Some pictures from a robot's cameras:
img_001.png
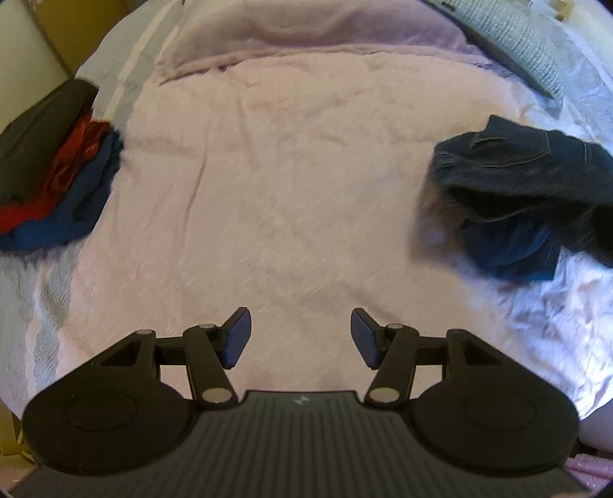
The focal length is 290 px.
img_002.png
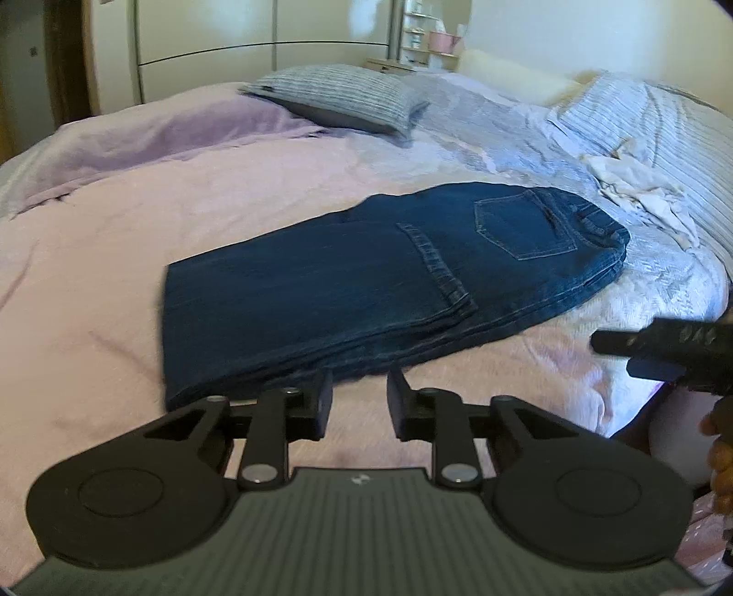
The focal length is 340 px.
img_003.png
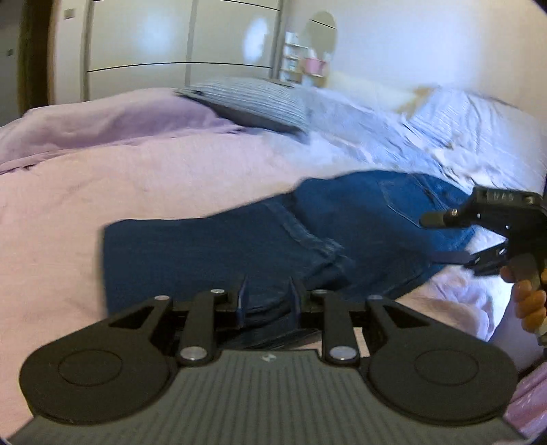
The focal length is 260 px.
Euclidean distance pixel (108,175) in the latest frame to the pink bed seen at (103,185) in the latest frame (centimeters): 3.5
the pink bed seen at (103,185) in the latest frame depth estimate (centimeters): 37.5
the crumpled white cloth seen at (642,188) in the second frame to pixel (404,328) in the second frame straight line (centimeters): 74.9
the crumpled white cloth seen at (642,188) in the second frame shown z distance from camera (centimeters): 57.4
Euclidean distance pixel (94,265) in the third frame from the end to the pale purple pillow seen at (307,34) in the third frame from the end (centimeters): 54.2
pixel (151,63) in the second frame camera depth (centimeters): 126.6
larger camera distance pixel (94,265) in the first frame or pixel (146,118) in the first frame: pixel (146,118) in the first frame
